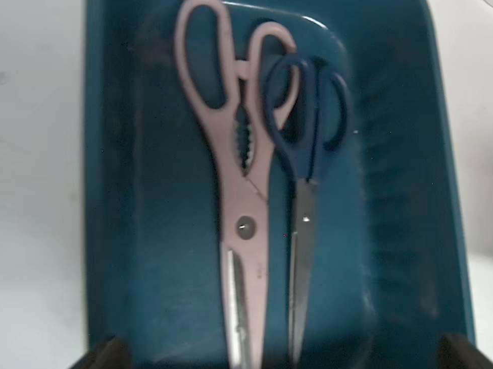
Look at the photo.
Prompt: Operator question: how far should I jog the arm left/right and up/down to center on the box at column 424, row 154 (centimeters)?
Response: right by 8 and up by 1

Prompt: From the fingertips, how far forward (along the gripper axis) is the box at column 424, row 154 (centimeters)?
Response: 10

